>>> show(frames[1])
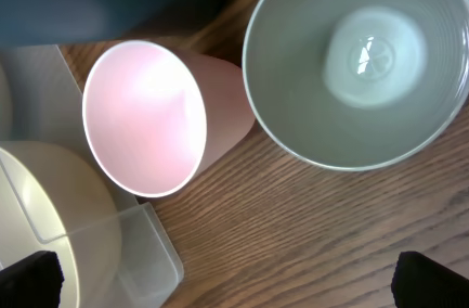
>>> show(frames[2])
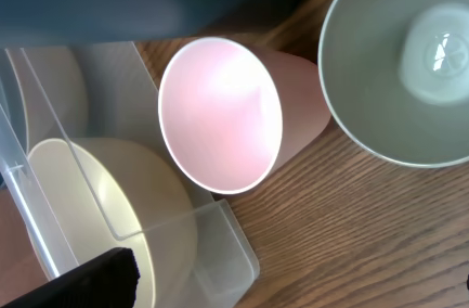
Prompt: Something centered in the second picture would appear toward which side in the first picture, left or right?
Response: Left

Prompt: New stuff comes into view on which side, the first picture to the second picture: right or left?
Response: Left

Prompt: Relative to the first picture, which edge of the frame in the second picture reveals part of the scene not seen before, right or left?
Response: Left

